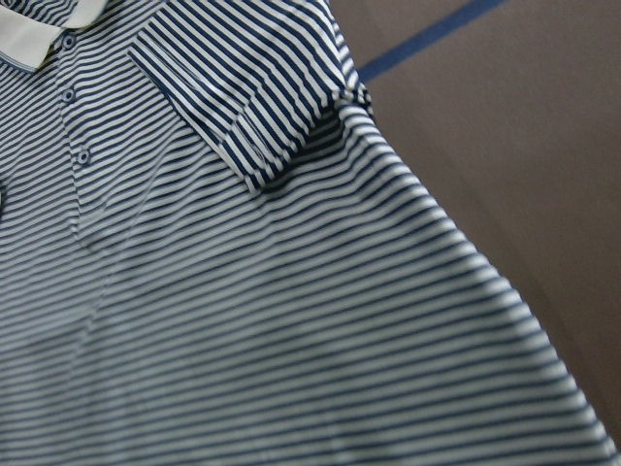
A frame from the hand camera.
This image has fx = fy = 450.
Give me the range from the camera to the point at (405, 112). I'd say 22.8 cm.
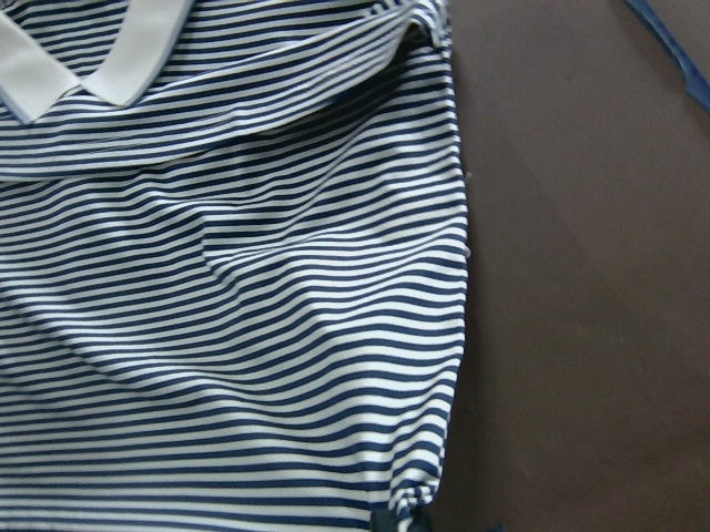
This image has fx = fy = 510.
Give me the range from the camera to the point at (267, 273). I'd say 26.4 cm.
